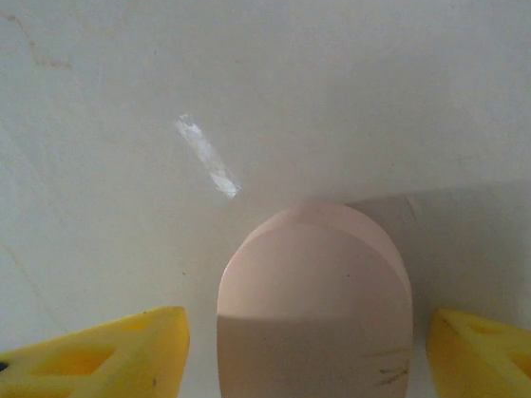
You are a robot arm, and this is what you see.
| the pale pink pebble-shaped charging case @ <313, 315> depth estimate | 8 cm. |
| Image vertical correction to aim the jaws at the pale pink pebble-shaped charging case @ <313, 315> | Up. |
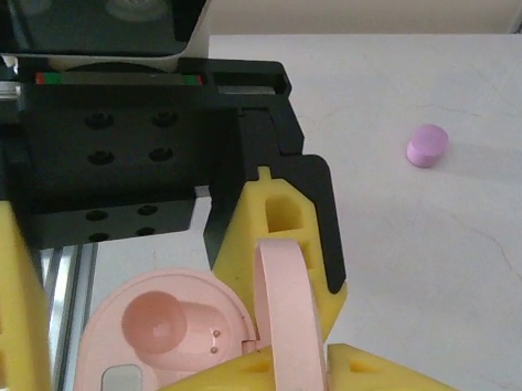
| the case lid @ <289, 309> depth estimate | 8 cm. |
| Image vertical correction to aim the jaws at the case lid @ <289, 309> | Up. |
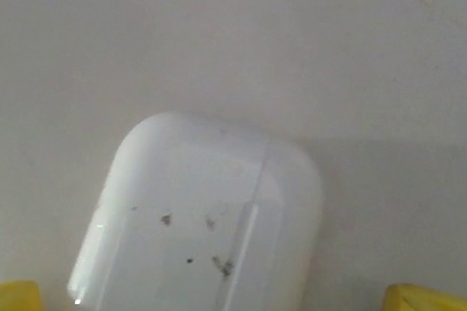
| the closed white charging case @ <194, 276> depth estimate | 8 cm. |
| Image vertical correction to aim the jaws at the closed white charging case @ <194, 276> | Up. |
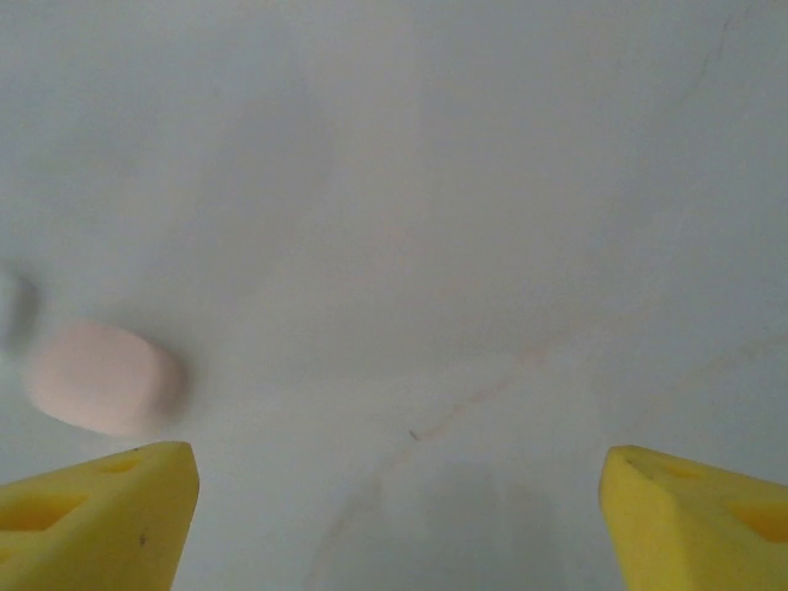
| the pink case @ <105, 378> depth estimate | 19 cm. |
